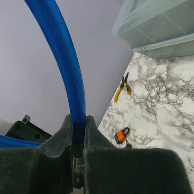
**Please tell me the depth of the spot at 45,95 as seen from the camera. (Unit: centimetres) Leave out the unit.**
81.2

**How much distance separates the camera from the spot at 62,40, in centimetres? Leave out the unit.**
8.7

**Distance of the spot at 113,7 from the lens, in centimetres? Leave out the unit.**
80.8

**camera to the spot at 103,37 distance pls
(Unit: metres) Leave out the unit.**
0.828

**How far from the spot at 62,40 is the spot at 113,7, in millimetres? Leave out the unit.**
844

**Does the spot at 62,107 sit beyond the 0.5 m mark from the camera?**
Yes.

